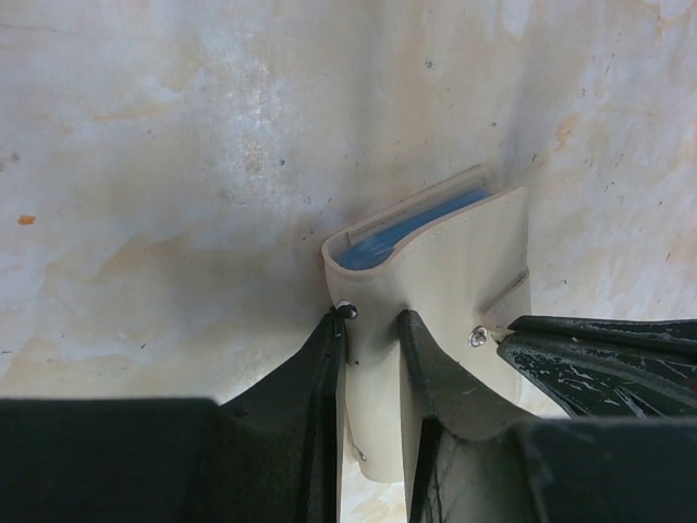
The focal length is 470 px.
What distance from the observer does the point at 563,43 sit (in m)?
0.157

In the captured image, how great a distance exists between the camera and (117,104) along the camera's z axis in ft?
0.320

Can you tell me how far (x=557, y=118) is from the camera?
0.563 feet

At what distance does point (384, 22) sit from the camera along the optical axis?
121mm

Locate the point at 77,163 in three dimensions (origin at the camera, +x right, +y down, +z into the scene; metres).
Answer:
(-0.055, -0.020, 0.098)

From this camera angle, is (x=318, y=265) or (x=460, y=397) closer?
(x=460, y=397)

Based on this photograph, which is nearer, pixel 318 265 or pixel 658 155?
pixel 318 265

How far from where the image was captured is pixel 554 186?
18.8 centimetres

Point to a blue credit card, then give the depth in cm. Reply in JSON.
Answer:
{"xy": [401, 229], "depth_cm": 14.8}

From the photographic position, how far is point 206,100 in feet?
0.348

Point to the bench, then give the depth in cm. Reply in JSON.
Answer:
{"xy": [120, 163], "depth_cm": 10.2}

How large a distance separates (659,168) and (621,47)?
0.083 m

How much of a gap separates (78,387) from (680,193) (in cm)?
29.6

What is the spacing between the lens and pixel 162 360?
127 millimetres

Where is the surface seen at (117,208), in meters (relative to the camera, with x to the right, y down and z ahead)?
(-0.051, -0.012, 0.106)

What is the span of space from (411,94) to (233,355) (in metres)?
0.091

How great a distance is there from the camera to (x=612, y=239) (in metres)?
0.232

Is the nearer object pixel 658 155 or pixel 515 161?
pixel 515 161

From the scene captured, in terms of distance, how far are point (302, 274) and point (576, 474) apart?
0.361ft

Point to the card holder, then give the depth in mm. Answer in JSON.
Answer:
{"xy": [447, 262], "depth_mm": 146}
